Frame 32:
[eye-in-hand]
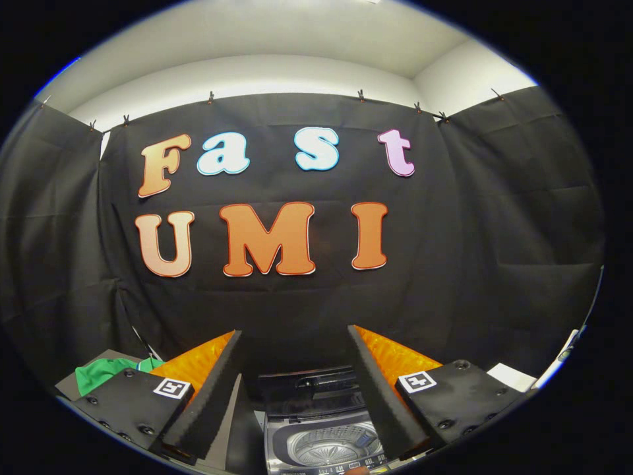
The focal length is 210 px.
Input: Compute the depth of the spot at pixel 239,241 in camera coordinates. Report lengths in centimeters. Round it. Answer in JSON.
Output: {"estimate_cm": 83}
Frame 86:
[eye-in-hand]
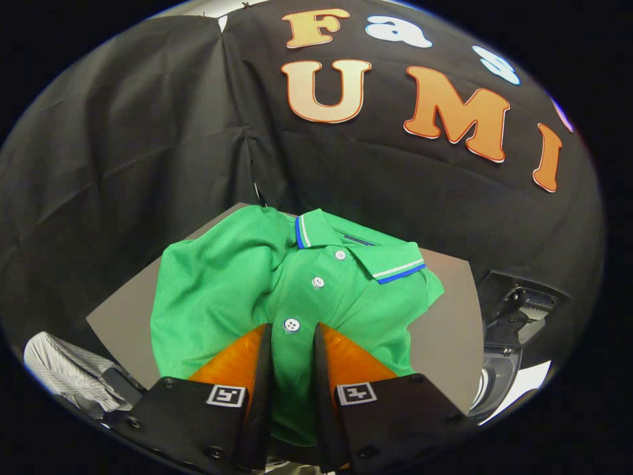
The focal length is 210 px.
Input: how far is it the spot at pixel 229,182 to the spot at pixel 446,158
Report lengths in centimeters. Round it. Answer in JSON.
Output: {"estimate_cm": 84}
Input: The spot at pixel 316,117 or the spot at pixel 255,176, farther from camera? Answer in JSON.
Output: {"estimate": "spot at pixel 255,176"}
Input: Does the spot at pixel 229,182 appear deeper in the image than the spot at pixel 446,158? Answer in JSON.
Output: {"estimate": true}
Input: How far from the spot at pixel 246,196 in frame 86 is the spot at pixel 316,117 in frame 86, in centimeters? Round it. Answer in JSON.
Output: {"estimate_cm": 50}
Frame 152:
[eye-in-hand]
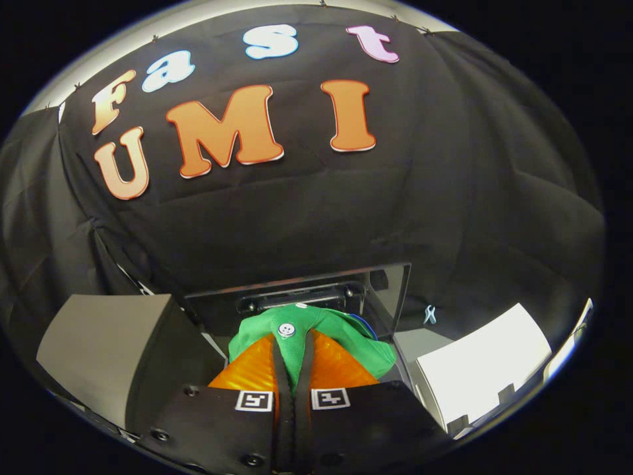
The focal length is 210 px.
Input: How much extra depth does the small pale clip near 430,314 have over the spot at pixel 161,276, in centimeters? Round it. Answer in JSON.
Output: {"estimate_cm": 17}
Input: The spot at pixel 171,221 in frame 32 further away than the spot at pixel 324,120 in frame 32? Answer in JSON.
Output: {"estimate": false}
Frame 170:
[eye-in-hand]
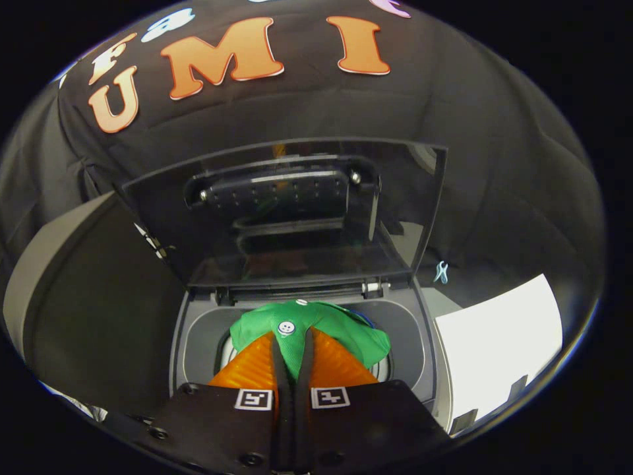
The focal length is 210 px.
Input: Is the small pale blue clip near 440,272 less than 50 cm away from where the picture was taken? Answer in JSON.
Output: {"estimate": false}
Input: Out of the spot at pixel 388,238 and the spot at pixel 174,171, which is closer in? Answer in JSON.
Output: {"estimate": "spot at pixel 174,171"}
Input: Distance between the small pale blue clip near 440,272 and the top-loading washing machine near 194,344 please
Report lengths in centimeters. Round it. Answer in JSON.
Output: {"estimate_cm": 119}
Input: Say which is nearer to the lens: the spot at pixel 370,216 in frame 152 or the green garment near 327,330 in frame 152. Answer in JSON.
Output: {"estimate": "green garment near 327,330 in frame 152"}
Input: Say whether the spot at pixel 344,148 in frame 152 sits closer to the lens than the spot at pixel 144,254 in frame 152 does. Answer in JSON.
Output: {"estimate": true}
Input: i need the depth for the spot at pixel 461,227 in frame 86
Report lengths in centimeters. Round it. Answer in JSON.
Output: {"estimate_cm": 74}
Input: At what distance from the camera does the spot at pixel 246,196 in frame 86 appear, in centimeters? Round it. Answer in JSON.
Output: {"estimate_cm": 89}
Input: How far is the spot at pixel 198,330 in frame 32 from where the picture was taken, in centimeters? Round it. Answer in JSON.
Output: {"estimate_cm": 81}
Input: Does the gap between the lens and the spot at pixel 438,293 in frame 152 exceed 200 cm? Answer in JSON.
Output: {"estimate": false}
